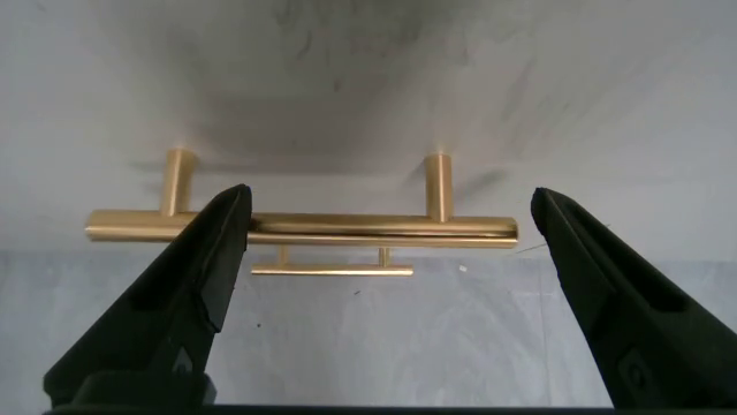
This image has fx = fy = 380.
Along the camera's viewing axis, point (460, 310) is 20.9 inches out.
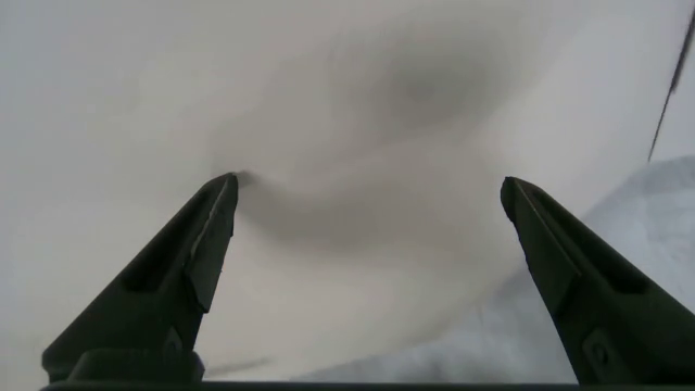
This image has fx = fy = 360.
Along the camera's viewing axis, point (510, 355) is 24.6 inches out.
